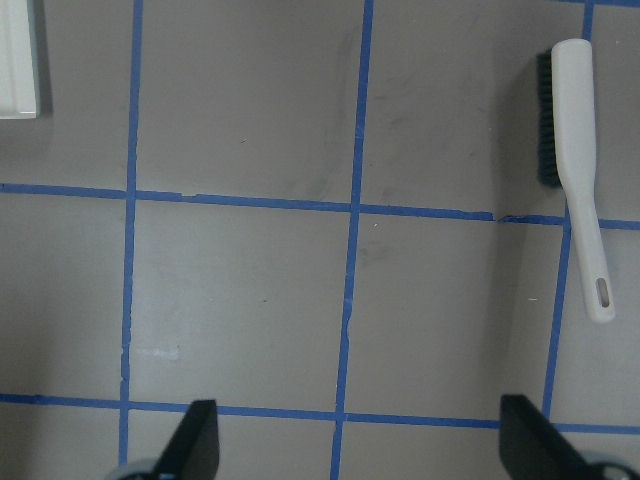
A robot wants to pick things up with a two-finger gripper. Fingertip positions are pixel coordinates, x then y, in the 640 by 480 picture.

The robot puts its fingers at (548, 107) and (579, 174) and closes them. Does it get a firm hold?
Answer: No

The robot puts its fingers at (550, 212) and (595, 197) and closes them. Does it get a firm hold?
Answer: Yes

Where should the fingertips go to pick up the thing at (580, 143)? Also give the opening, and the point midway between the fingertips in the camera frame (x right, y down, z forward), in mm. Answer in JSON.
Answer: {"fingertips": [[534, 202], [607, 159]], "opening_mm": 86, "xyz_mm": [252, -57, 475]}

